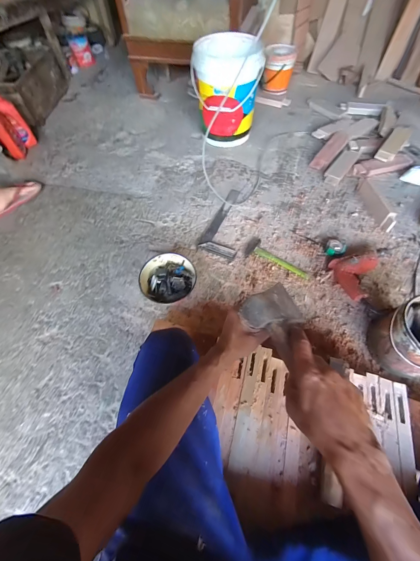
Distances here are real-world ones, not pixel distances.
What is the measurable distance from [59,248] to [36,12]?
1.463 m

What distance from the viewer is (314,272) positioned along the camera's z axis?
0.874 metres

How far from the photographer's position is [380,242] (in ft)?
3.023

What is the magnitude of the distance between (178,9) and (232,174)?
0.882 m

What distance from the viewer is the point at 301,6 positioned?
158.1 centimetres

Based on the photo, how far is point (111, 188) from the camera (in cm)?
116.8

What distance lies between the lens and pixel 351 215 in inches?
39.40

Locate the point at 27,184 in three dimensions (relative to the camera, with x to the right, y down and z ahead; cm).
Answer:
(-83.2, -43.8, 111.3)

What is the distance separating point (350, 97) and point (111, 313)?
1791 mm

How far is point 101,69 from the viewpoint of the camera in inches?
72.27

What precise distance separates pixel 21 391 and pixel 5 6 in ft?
6.236

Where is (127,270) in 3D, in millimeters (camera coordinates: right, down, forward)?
(-307, -36, 910)

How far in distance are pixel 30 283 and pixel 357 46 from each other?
2.265 meters

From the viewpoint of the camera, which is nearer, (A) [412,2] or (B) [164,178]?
(B) [164,178]

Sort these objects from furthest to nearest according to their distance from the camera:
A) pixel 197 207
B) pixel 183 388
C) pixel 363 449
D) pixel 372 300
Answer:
1. pixel 197 207
2. pixel 372 300
3. pixel 183 388
4. pixel 363 449

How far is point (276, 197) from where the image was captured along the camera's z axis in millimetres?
1068

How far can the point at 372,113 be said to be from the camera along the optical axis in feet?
4.421

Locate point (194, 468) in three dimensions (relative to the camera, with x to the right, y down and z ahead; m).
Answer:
(-0.025, 0.305, 0.397)

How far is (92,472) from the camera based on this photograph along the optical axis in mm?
292

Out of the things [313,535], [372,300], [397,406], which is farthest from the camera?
[372,300]

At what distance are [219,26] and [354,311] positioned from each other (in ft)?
4.876

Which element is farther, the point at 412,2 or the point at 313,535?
the point at 412,2
